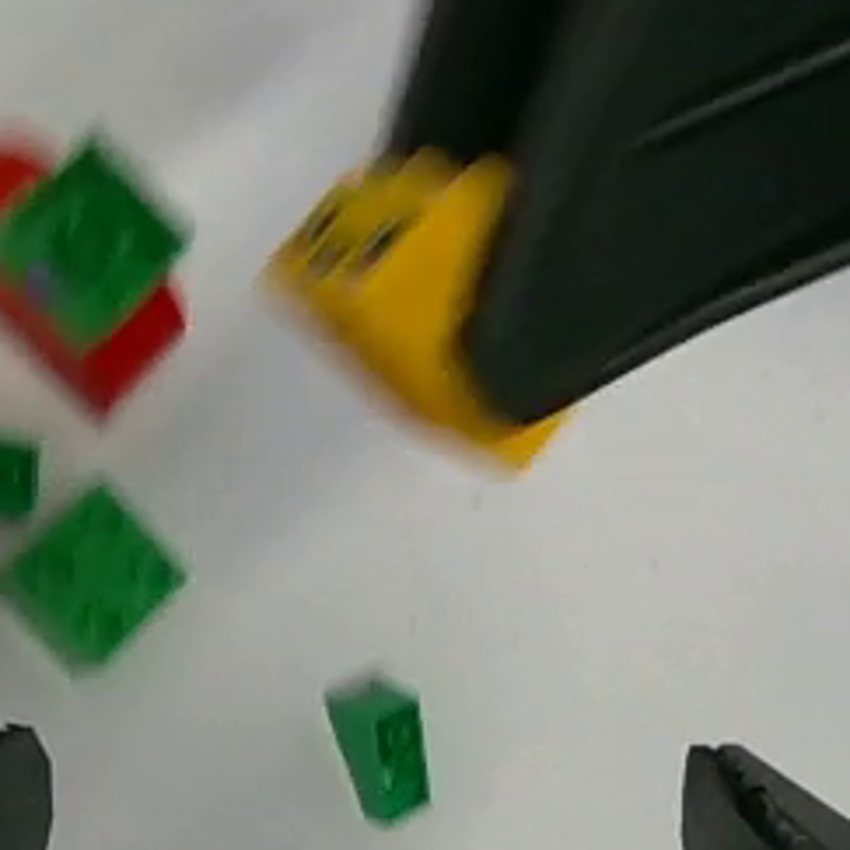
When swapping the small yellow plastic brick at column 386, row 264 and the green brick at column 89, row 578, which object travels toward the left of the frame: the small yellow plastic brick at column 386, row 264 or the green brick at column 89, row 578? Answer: The small yellow plastic brick.
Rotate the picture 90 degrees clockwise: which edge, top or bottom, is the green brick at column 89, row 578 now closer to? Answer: Top.
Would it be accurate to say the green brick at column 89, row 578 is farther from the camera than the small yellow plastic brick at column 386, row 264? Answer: Yes.
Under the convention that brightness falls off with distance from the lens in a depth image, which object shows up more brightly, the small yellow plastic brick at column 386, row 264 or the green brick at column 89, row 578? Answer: The small yellow plastic brick.
